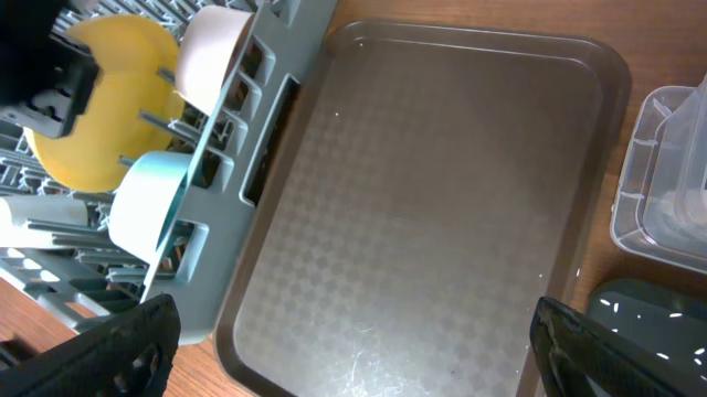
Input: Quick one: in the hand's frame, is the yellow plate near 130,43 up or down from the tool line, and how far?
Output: The up/down offset of the yellow plate near 130,43 from the tool axis, in the gripper's own frame, is 2.5 inches up.
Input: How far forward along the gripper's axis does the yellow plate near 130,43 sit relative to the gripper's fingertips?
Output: I'd say 12.1 inches.
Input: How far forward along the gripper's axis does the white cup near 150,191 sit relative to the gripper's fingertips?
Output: I'd say 8.3 inches.
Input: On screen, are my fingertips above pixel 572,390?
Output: Yes.
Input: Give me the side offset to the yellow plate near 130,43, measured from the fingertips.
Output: 8.6 inches to the left to line up with the yellow plate near 130,43.
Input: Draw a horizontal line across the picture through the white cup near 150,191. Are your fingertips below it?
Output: Yes.
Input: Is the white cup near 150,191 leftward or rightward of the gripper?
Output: Confirmed: left.
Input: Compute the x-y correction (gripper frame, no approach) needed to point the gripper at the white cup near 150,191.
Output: In gripper coordinates, pointing the fingers straight at the white cup near 150,191 calls for a shift of 6.9 inches to the left and 2.1 inches down.
